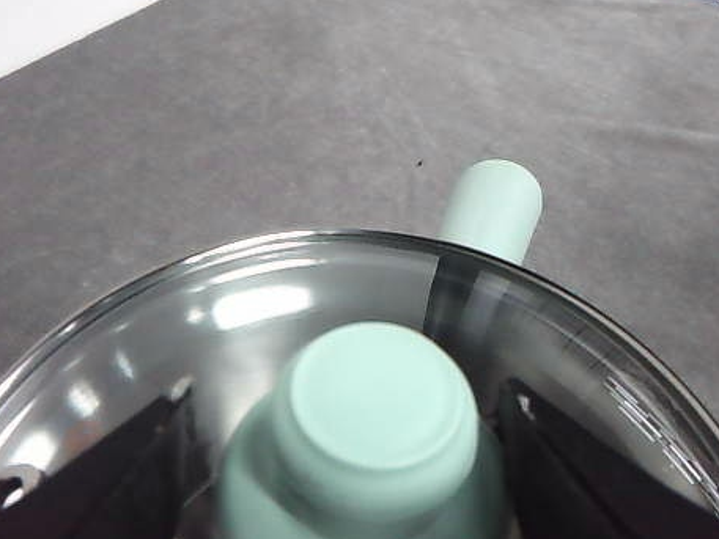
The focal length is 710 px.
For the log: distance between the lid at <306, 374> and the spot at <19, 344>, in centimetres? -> 27.1 cm
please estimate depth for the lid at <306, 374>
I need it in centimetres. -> Close to 11.0 cm.
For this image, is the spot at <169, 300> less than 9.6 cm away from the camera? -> nope
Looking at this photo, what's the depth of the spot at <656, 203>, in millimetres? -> The depth is 437 mm.
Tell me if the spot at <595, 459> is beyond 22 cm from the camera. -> nope
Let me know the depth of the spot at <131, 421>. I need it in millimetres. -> Approximately 106 mm.
